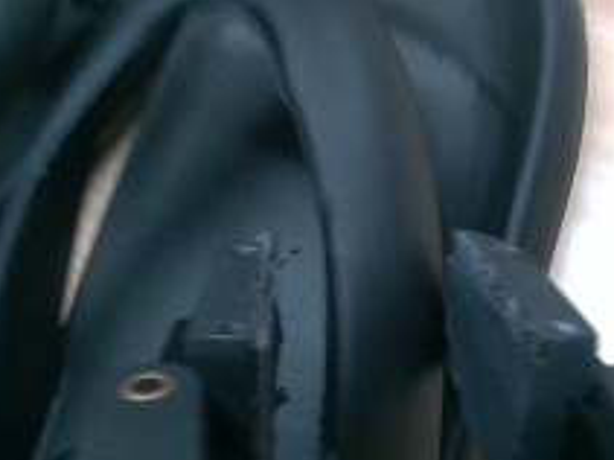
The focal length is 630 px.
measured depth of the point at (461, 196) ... 147 mm
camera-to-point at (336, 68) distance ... 96 mm
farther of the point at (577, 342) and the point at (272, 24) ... the point at (272, 24)
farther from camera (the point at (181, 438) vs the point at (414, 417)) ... the point at (414, 417)
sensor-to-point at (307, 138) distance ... 91 mm
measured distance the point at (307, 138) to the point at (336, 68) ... 13 mm
